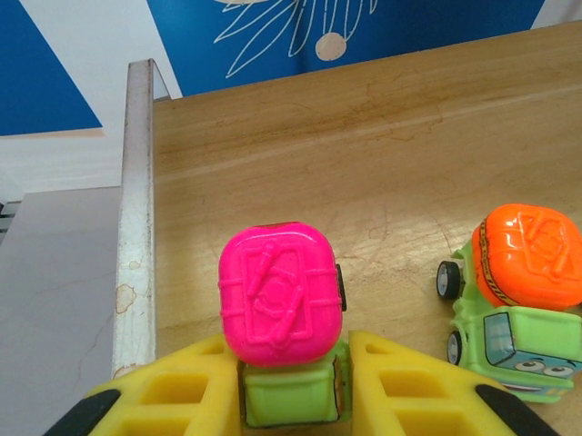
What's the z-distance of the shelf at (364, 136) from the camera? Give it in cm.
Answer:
about 16.7 cm
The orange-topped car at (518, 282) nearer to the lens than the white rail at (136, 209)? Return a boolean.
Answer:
true
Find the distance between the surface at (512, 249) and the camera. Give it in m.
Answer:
about 0.093 m
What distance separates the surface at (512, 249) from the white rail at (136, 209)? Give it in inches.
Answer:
about 4.5 in
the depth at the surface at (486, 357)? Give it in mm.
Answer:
about 94 mm
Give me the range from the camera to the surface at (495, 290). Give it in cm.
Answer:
about 9.5 cm
